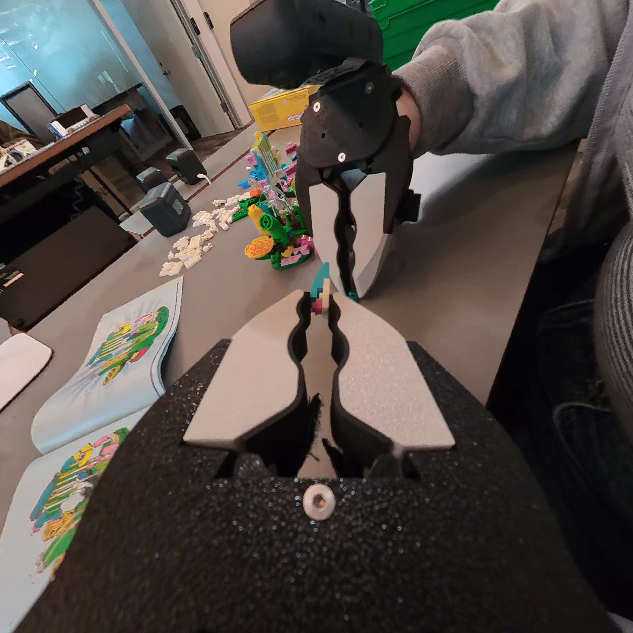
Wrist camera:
1. Give the depth of the orange disc located at (259, 248) relative to the camera. Give it in millimeters. Return JSON.
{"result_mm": 271}
2. Roughly how far is the spot at pixel (327, 364) from the orange disc located at (259, 248) in the actual scene? Give it in millimeters. Return JSON.
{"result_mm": 142}
3. Quick one: depth of the yellow box located at (280, 109)? Give it in millimeters. Return JSON.
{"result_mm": 608}
4. i need the depth for the spot at pixel (619, 623)
Give it in millimeters. Return JSON.
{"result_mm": 142}
5. Depth of the open instruction booklet located at (127, 345) from the viewer? Give it in millimeters. Return JSON.
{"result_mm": 298}
6. Pick the farther one: the spot at pixel (327, 364) or the spot at pixel (26, 24). Return JSON.
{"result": "spot at pixel (26, 24)"}
7. Not the pixel distance, the real one: how far is the grey table located at (446, 289) from the spot at pixel (480, 79)? Give it in millimeters. Return JSON.
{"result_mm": 163}
8. Could you estimate how far the grey table located at (446, 289) is from the camera? Give it in millimeters. Return JSON.
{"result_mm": 204}
